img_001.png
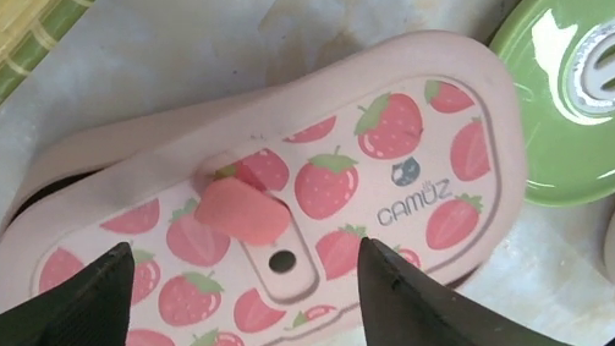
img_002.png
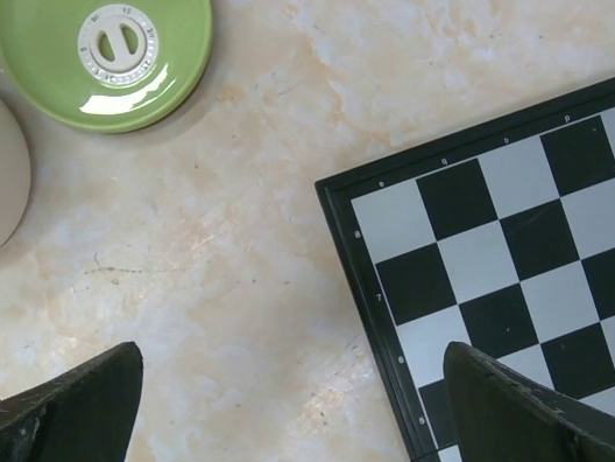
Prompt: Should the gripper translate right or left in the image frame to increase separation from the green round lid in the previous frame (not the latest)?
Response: left

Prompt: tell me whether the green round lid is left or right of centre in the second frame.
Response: left

